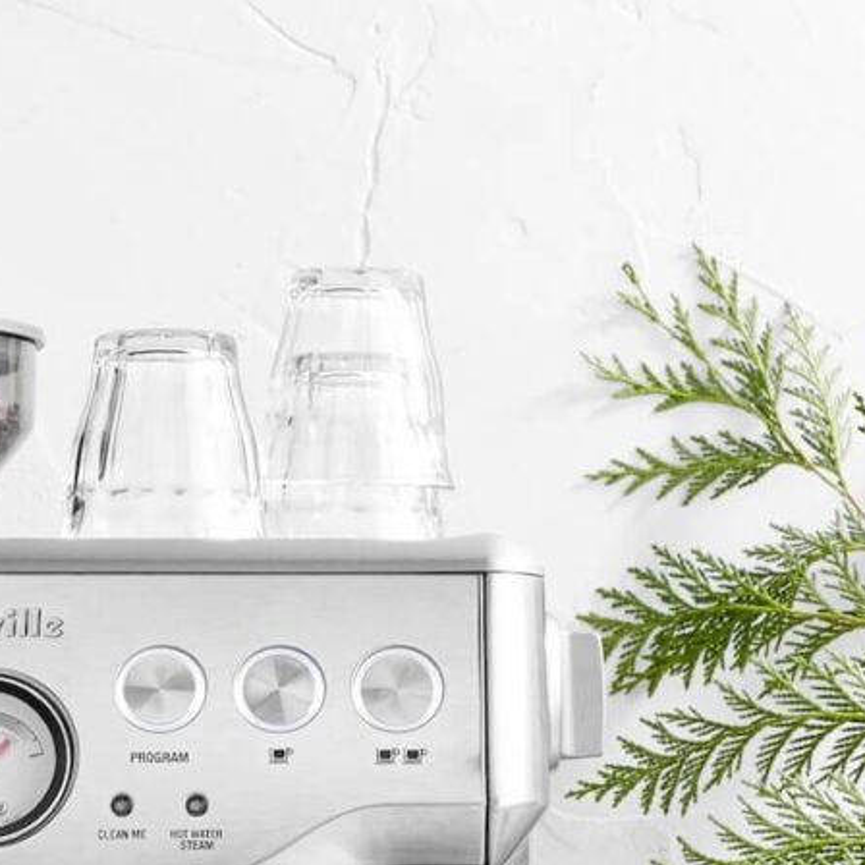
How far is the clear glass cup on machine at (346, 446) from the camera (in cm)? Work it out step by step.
Opposite edges: (354, 352), (354, 540)
True size: about 5.3 cm
Size in the image = 540 - 352 = 188 px
Focal length: about 5040 px
Depth = focal length * true size / size in the image = 5040 * 5.3 / 188 = 142.1 cm
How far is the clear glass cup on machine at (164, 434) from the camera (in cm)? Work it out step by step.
Opposite edges: (164, 328), (164, 539)
True size: about 5.9 cm
Size in the image = 539 - 328 = 211 px
Depth = focal length * true size / size in the image = 5040 * 5.9 / 211 = 140.9 cm
